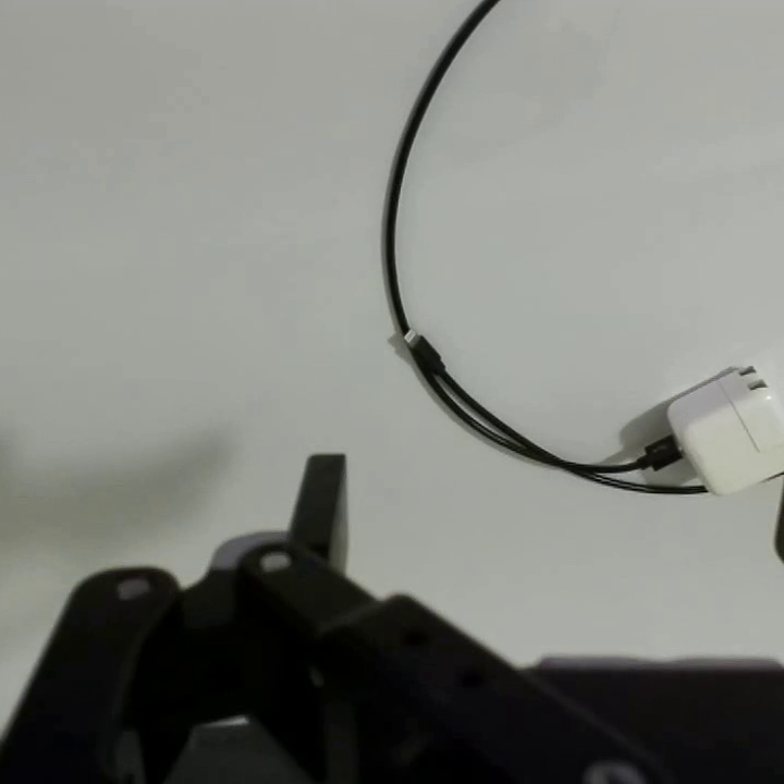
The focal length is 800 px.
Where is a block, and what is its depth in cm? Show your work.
Position in the image: (734, 433)
Edge pixels: (708, 382), (759, 481)
Span in the image = sqrt((759 - 708)^2 + (481 - 382)^2) = 111 px
Physical span ≈ 5.1 cm
Depth = focal length * physical span / span in the image = 800 * 5.1 / 111 = 36.8 cm
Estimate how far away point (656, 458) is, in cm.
38.1
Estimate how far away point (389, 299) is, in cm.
36.3
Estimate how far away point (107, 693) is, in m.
0.09
